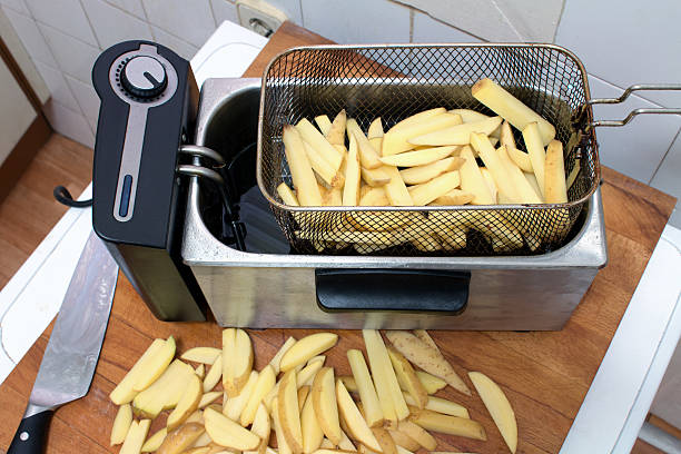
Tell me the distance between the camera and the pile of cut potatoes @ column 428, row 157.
That's 70.8 cm.
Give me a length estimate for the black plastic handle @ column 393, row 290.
Around 11.0 cm, longest side.
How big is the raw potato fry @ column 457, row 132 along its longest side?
Around 6.9 cm long.
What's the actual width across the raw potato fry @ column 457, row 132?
Best guess: 1.4 cm.
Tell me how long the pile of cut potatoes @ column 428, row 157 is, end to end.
Around 20.3 cm long.
